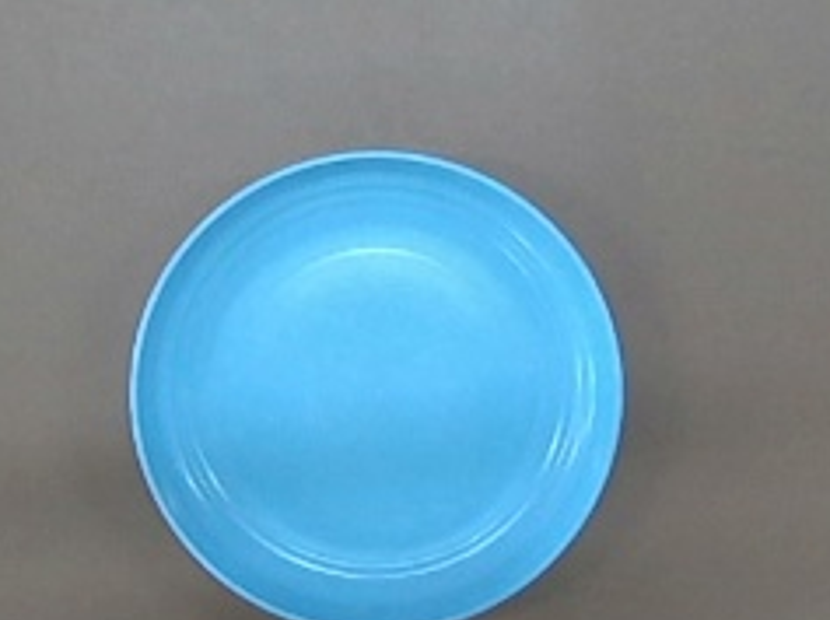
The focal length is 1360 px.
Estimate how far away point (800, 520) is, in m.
0.580
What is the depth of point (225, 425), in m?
0.562
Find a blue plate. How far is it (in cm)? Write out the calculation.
Location: (376, 359)
Edges: (131, 392), (621, 392)
Size in pixels = 621 - 131 = 490 px
Actual size ≈ 19.7 cm
Distance from the camera = focal length × actual size / size in pixels = 1360 × 19.7 / 490 = 54.7 cm
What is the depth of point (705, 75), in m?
0.553
